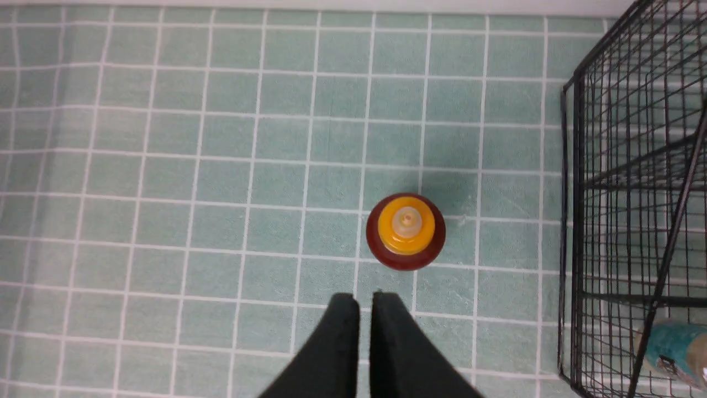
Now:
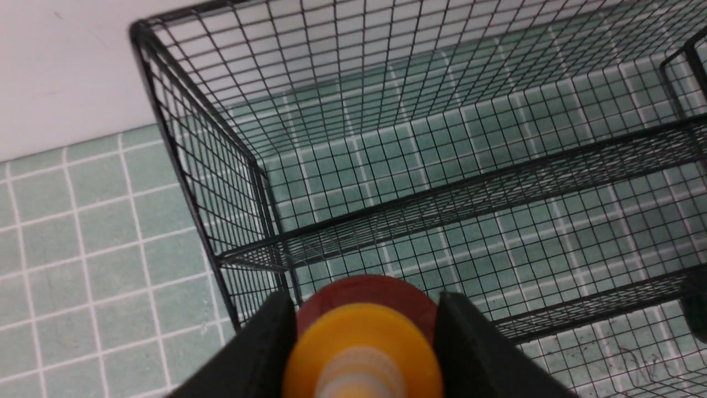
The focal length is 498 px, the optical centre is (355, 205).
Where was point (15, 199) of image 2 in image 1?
[317, 49]
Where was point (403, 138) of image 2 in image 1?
out of view
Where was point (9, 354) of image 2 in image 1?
[278, 185]
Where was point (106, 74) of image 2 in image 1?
out of view
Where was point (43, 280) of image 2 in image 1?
[325, 130]
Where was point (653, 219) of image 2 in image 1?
out of view
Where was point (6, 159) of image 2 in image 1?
[319, 8]
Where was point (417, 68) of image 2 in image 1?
out of view
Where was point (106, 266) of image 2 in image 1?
[385, 135]
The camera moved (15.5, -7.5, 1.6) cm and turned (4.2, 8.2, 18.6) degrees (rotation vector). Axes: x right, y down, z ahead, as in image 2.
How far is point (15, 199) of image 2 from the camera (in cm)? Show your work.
Match in image 1: (317, 49)
Lens distortion: small
Without the rotation = (317, 49) rotated by (-4.2, -8.2, -18.6) degrees = (204, 116)
Shift in x = 204 - 15 = 189 px
Pixels from centre = 204 - 355 = -151 px
Depth = (focal length · move right - pixels from centre · move ahead) / shift = (498 · 15.5 - (-151) · 1.6) / 189 = (7719 - (-241.6)) / 189 = 7960.6 / 189 = 42.1 cm
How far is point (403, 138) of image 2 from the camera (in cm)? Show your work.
Match in image 1: out of view, so can't triangulate
Estimated depth ≈ 41.9 cm
